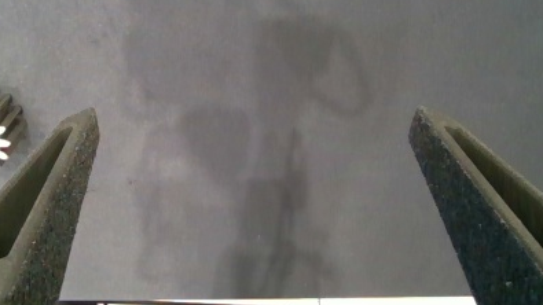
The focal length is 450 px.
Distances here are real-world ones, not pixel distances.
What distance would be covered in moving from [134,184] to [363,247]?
188 mm

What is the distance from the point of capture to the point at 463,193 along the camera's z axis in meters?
0.106

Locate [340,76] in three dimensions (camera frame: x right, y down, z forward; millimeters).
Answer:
(43, -49, 291)

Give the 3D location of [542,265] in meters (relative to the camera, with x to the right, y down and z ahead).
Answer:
(0.045, 0.019, 0.082)

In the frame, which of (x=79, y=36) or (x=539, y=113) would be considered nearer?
(x=79, y=36)

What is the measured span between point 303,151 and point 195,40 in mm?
108

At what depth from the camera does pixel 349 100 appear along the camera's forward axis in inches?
11.88

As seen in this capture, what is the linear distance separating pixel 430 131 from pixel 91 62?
0.691 feet

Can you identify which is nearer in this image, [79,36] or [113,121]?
[79,36]

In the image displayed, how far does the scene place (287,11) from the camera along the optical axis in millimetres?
265

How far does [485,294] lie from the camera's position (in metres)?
0.099

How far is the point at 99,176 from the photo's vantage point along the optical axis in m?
0.301

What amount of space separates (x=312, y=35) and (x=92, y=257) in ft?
0.767

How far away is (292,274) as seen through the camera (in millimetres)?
374

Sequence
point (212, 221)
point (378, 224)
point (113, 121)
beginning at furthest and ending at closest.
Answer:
1. point (378, 224)
2. point (212, 221)
3. point (113, 121)

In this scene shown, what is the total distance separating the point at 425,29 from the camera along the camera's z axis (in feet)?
0.933

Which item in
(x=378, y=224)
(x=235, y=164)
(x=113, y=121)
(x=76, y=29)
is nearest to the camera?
(x=76, y=29)

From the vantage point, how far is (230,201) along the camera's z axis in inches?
12.93

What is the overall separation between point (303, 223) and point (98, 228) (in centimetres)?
15.5

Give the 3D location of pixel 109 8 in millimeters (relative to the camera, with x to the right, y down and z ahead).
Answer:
(-94, -83, 246)

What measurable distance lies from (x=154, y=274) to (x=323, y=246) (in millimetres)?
137

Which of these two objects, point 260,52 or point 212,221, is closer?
point 260,52

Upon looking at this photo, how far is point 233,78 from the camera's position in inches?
11.06
